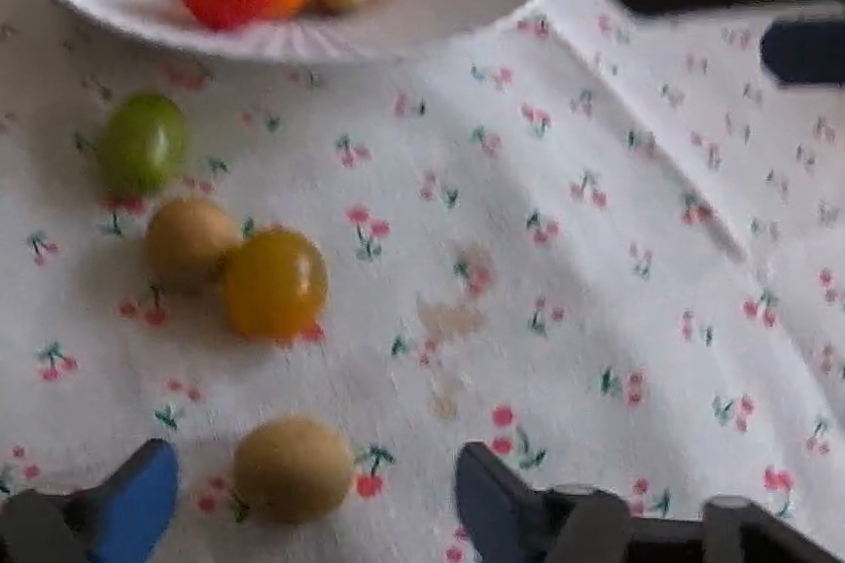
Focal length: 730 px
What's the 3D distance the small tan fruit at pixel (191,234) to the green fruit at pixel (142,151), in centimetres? 3.7 centimetres
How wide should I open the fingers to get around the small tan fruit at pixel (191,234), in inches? 1.0 inches
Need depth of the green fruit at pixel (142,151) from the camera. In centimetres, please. 21.5 centimetres
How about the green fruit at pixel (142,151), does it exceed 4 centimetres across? No
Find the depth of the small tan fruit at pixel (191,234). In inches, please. 7.8 inches
